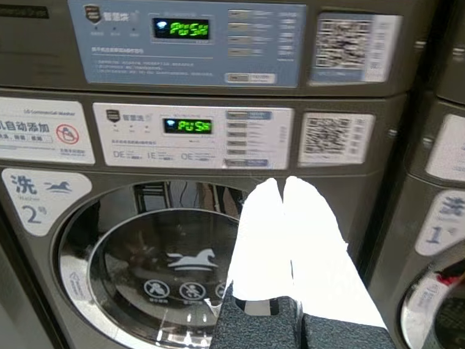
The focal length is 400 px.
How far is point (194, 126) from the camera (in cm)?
57.1
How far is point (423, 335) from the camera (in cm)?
87.3
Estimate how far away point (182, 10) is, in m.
0.469
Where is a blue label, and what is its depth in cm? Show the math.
Location: (153, 41)
Opposite edges: (77, 39), (300, 47)
Size in pixels = sqrt((300 - 77)**2 + (47 - 39)**2) = 223 px
Physical size ~ 27.8 cm
Distance from the camera = focal length * physical size / size in pixels = 400 * 27.8 / 223 = 49.9 cm
